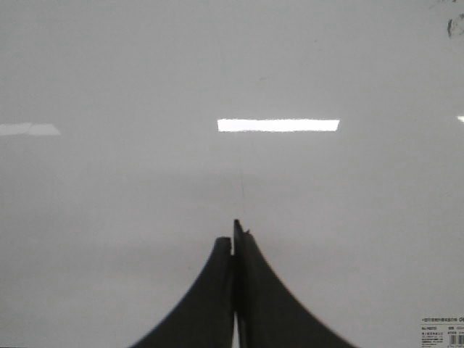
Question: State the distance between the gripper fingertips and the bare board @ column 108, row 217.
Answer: Distance from the claw tips to the bare board @ column 108, row 217 is estimated at 240 mm.

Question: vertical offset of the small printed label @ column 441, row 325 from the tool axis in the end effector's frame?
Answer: In the tool frame, the up-or-down offset from the tool line to the small printed label @ column 441, row 325 is 174 mm down.

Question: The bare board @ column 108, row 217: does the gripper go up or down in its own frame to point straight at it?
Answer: For pointing at the bare board @ column 108, row 217, the required vertical shift in the gripper's frame is down.

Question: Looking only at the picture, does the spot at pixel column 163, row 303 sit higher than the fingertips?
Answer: No.

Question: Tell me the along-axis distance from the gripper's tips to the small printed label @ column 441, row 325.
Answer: The remaining forward travel before the fingers are even with the small printed label @ column 441, row 325 is 152 mm.

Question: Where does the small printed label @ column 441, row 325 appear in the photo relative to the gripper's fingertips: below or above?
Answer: In the photo, the small printed label @ column 441, row 325 is below the gripper's fingertips.

